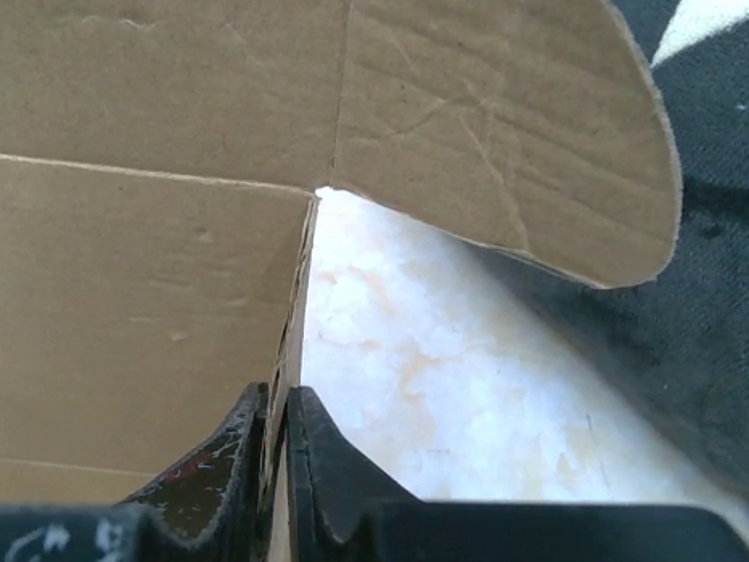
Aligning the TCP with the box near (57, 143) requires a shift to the left.
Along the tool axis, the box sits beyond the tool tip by two centimetres.
